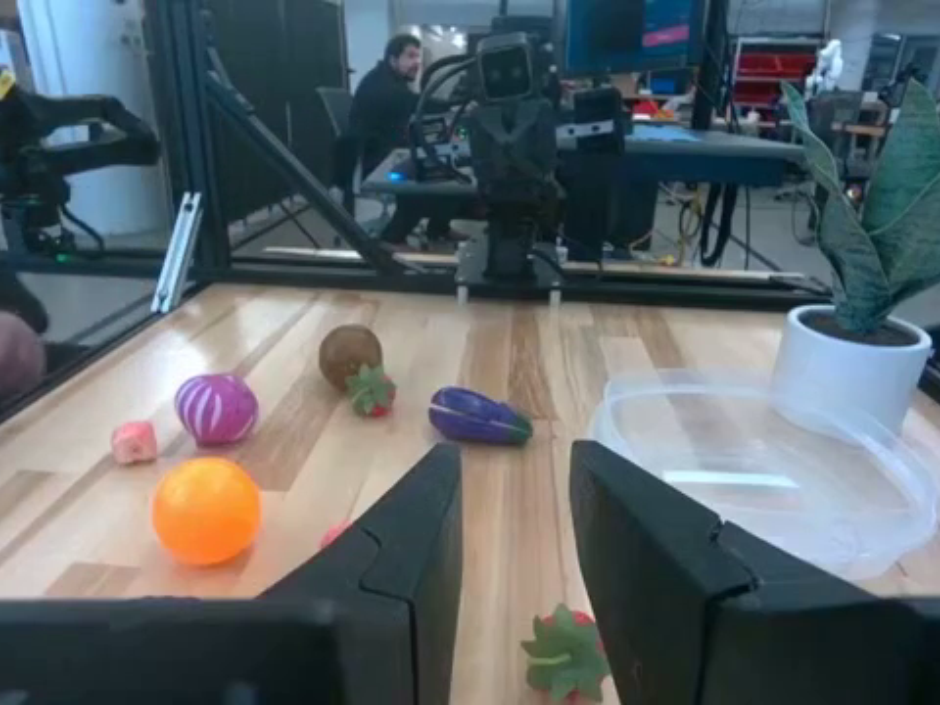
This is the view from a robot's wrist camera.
To get the magenta white-striped ball out of the picture by the shortest sideways route, do I slide it left or right?
[A] left
[B] right
Answer:
A
If the purple eggplant tows the magenta white-striped ball behind it, which way is the pair heading in the image, left or right?
[A] left
[B] right
Answer:
B
